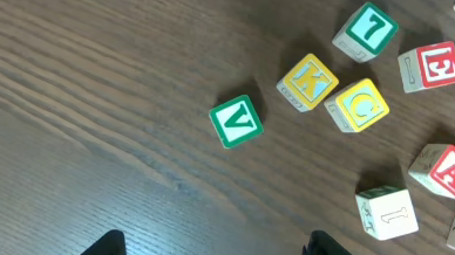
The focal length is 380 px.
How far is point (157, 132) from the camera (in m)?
0.30
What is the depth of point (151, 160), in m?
0.30
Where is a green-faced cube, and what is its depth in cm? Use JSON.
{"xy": [235, 117], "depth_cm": 26.9}
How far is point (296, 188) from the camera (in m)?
0.30
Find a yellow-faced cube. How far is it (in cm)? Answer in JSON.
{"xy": [307, 83], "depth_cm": 27.1}
